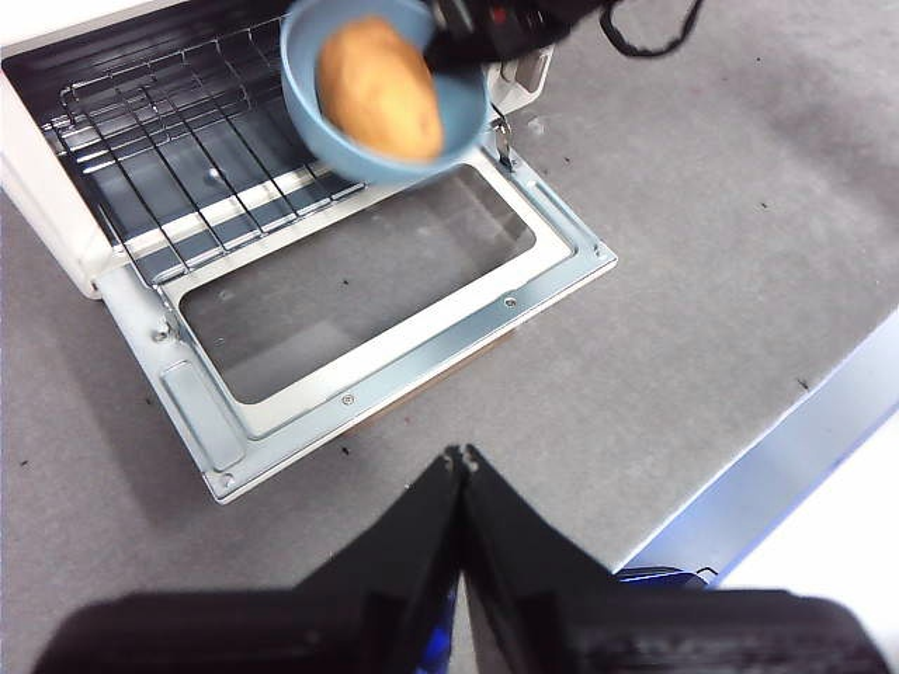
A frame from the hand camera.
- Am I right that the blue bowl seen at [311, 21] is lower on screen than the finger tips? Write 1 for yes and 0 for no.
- 0
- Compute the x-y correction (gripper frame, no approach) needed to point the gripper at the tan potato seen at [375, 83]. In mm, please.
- left: 48 millimetres, up: 79 millimetres
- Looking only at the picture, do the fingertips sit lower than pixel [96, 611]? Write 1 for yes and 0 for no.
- 0
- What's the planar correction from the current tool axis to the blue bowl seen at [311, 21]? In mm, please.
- left: 82 millimetres, up: 110 millimetres
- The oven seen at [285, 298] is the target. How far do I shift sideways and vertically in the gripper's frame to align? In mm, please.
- left: 121 millimetres, down: 58 millimetres
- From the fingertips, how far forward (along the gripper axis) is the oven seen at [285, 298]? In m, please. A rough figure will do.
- 0.32 metres
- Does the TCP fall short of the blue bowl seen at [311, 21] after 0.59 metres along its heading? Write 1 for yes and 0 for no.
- 0
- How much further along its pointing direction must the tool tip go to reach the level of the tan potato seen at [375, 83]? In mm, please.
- 282 millimetres
